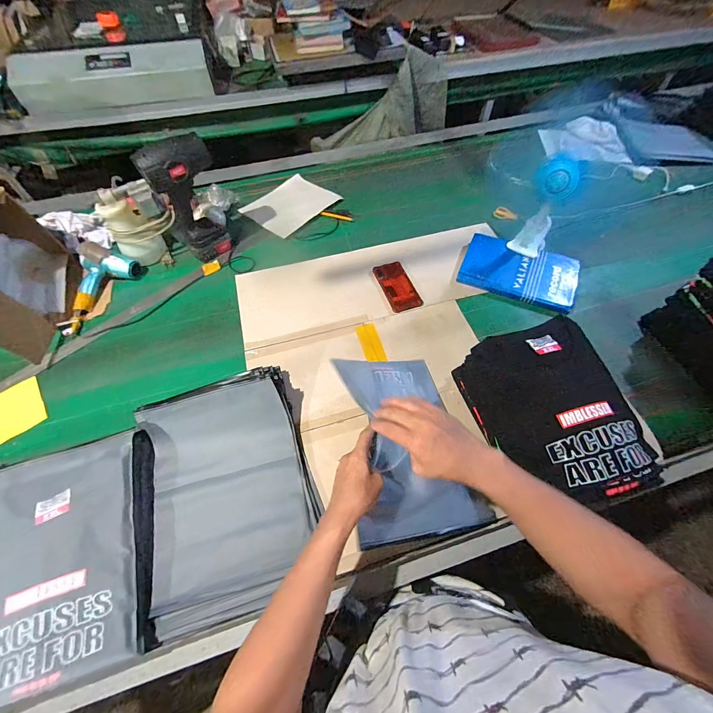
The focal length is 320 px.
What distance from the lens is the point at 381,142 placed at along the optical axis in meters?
1.37

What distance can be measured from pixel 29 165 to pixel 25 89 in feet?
1.09

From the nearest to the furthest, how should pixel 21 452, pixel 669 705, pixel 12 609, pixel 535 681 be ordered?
pixel 669 705 → pixel 535 681 → pixel 12 609 → pixel 21 452

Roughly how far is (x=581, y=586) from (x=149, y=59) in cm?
219.6

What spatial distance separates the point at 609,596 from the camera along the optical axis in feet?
1.12

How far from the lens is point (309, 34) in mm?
1386

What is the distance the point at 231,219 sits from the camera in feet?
3.31

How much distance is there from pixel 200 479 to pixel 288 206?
32.81 inches

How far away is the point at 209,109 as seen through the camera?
1.55 m

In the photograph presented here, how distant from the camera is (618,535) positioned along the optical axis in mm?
356

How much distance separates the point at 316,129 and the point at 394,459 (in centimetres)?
178.1

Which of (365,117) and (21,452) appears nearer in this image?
(21,452)

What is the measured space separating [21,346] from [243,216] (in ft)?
2.11

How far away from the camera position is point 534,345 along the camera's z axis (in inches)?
22.71

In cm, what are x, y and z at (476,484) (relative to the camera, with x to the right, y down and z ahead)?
(15.0, 16.0, 40.5)

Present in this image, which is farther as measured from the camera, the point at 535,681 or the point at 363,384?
the point at 363,384

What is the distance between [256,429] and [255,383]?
89 millimetres

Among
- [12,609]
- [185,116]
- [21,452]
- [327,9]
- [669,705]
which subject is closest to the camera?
[669,705]

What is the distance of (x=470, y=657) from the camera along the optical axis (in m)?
0.32

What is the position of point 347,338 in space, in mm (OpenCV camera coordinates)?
(-21, -43, 777)

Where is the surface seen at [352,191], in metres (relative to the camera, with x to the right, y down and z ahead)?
(-0.015, -0.553, 1.092)

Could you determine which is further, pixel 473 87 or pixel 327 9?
pixel 473 87

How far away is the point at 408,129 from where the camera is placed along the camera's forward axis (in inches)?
64.84
